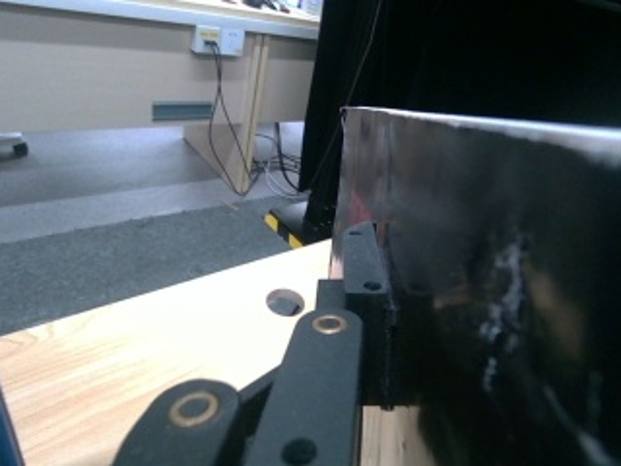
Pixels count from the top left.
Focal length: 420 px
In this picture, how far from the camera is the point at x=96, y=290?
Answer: Around 1.29 m.
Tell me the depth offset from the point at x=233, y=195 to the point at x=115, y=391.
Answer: Around -1.48 m.
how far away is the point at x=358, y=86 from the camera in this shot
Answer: Around 1.51 m.
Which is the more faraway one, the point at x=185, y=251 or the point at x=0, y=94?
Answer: The point at x=185, y=251.
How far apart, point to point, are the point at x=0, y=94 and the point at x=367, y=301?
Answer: Around 1.48 m.
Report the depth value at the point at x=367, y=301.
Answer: Around 0.08 m.
